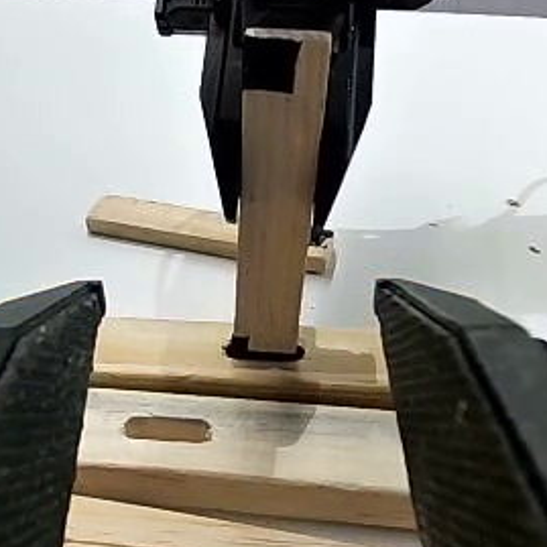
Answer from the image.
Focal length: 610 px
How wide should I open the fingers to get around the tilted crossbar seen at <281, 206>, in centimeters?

Approx. 2.3 centimeters

